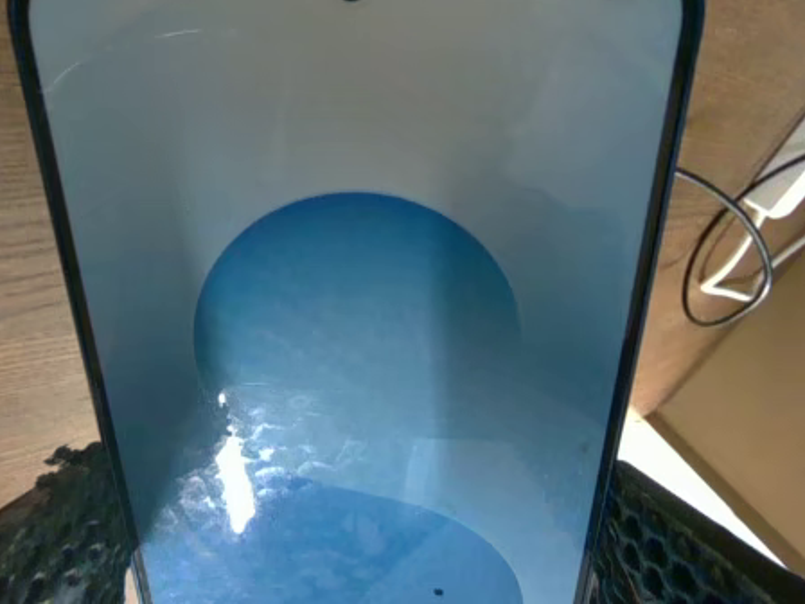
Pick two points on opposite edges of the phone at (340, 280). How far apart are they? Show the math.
True size ≈ 8.1 cm
Edge pixels: (67, 280), (649, 280)
Apparent size = 649 − 67 = 582 px
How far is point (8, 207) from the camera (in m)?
0.142
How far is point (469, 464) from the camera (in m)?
0.092
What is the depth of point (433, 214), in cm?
7.8
